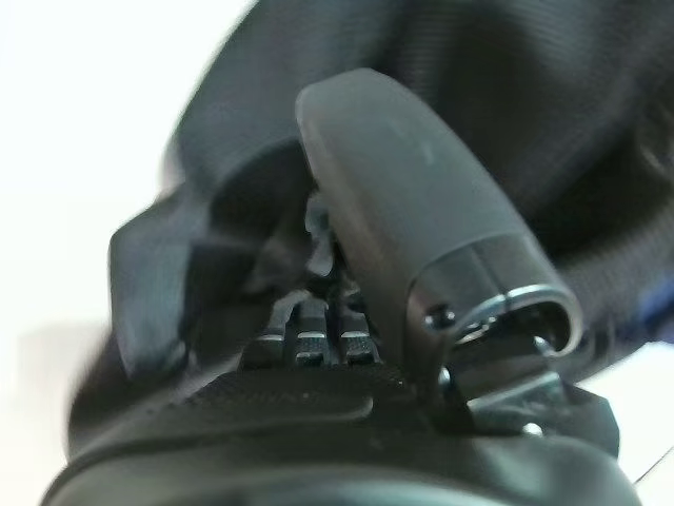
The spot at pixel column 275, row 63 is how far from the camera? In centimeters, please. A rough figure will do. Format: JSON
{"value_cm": 11}
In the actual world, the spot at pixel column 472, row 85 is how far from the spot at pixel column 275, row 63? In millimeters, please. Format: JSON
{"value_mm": 72}
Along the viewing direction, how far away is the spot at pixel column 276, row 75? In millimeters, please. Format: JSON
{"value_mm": 113}
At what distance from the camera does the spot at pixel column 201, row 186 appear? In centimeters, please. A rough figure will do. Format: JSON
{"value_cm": 12}
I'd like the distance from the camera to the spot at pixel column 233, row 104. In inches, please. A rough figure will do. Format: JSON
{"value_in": 5}
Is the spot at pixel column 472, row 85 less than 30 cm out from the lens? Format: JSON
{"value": true}
